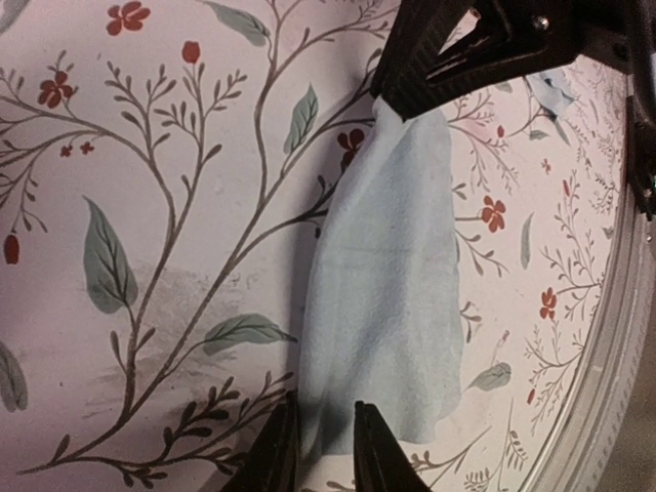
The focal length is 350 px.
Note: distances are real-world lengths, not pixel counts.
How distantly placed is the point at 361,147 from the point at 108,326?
9.7cm

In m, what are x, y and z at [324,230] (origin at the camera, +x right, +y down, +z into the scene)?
(0.000, -0.003, 0.107)

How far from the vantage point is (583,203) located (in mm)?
194

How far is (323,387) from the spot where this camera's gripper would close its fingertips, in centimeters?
1.0

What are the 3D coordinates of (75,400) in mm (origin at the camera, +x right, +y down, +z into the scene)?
(-68, 43, 72)

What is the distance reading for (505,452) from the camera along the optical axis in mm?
133

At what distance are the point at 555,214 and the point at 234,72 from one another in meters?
0.18

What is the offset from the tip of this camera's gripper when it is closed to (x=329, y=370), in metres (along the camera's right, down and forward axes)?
(0.001, -0.012, 0.009)

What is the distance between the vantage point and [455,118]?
0.14 m

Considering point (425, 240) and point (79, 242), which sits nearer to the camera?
point (79, 242)

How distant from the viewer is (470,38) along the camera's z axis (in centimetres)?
11.8

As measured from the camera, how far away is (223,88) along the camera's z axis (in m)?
0.10

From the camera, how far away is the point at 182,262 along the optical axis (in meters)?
0.09

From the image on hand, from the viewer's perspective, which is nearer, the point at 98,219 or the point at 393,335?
the point at 98,219

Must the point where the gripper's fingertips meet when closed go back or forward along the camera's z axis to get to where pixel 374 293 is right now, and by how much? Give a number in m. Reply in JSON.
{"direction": "forward", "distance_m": 0.017}

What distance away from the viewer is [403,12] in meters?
0.10

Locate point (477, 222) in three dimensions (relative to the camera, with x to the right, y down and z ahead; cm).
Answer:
(6.5, -0.8, 14.0)

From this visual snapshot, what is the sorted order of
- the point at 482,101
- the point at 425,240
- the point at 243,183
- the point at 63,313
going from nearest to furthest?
the point at 63,313 < the point at 243,183 < the point at 425,240 < the point at 482,101

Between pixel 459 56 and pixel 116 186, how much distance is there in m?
0.12

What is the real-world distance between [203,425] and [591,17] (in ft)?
0.60

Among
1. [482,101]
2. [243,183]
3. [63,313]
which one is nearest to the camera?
[63,313]

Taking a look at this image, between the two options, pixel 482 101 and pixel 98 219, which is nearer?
pixel 98 219

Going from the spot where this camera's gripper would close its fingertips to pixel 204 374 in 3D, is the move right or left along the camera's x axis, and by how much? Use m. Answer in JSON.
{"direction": "left", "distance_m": 0.034}

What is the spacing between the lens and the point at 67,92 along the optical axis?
0.265ft

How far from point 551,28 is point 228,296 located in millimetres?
138

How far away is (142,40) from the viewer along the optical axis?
9.2 centimetres

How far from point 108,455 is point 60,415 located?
0.057ft
